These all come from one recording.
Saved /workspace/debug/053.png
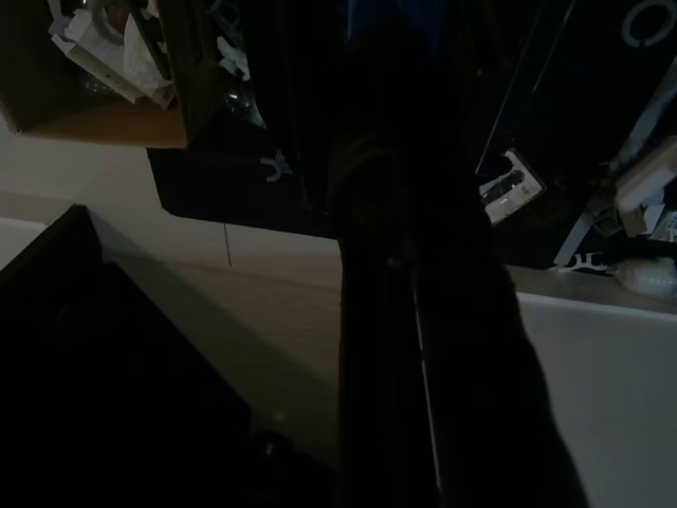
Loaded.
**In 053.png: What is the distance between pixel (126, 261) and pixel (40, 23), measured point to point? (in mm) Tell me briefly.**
Best guess: 440 millimeters.

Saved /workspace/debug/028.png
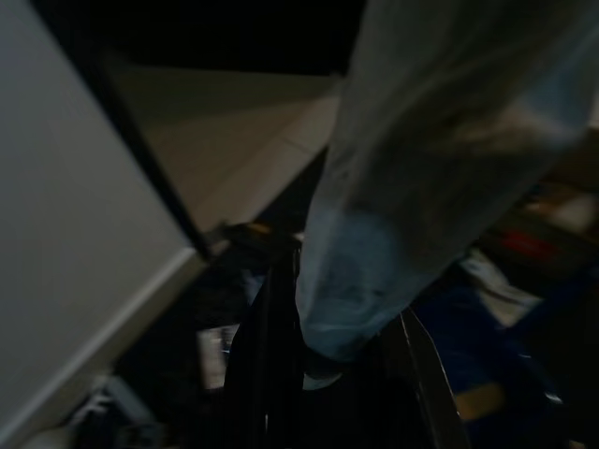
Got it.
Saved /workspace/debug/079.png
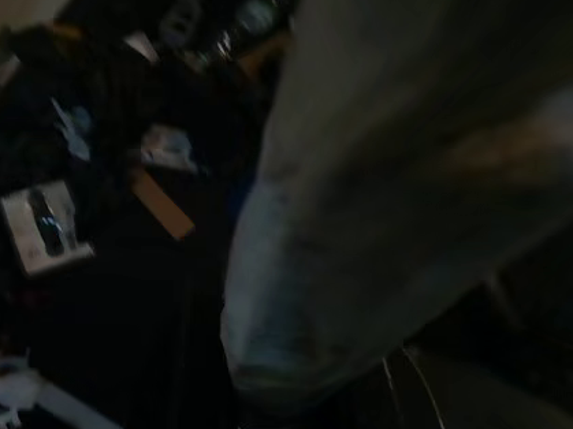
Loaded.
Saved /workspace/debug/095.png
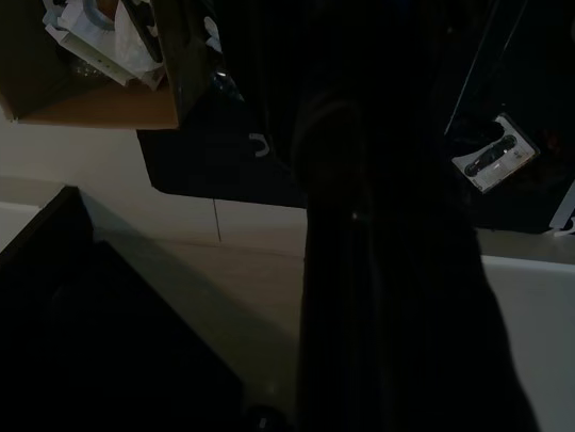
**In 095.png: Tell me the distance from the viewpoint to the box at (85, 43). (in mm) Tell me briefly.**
537 millimeters from the camera.

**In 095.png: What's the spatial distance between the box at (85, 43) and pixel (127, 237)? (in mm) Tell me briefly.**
Roughly 415 millimeters in a straight line.

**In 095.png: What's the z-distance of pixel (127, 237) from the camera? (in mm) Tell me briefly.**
853 millimeters, roughly.

